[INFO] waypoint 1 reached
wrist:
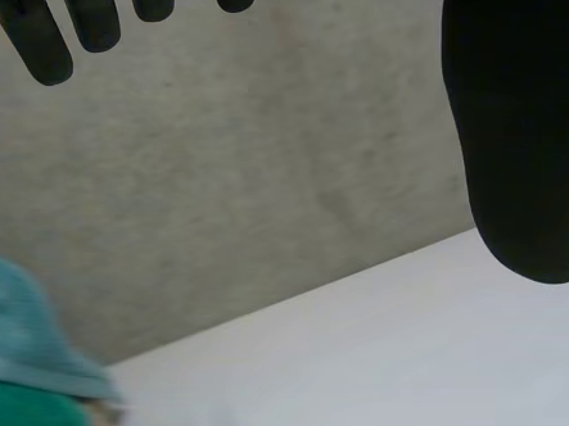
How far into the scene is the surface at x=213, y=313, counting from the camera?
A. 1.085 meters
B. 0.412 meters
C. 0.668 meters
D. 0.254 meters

C

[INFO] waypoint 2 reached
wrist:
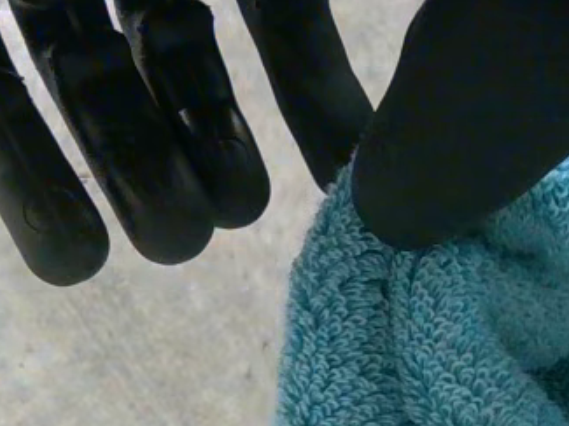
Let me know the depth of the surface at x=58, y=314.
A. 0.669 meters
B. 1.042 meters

A

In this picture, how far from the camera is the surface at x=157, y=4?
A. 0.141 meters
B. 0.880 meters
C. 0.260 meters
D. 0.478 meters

A

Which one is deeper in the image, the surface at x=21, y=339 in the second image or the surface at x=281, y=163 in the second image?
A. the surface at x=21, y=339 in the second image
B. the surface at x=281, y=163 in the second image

B

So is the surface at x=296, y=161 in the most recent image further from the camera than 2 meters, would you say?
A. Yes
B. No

B

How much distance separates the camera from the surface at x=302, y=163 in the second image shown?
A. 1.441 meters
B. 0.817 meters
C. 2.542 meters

B

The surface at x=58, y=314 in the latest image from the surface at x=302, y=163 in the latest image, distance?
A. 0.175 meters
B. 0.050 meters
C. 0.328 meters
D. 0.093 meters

C

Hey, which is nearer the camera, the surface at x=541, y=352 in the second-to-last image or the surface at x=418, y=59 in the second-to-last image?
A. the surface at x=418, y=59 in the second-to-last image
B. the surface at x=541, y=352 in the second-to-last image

B

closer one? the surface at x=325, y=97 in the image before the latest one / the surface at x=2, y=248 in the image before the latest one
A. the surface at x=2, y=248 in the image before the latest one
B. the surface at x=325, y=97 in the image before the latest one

A

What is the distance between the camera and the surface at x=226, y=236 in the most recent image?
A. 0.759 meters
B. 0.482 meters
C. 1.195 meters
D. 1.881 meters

A

